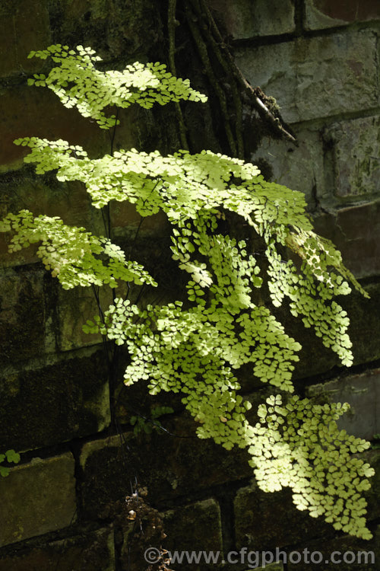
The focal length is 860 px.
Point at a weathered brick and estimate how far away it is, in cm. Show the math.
Position in the image: (152, 467)
Edges: (83, 474), (246, 454)
Size in pixels = √((246 − 83)² + (474 − 454)²) = 164 px
Real size ≈ 20.5 cm
Depth = focal length × real size / size in pixels = 860 × 20.5 / 164 = 107.5 cm
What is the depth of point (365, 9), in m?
1.052
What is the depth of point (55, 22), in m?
0.958
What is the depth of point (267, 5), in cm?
102.0
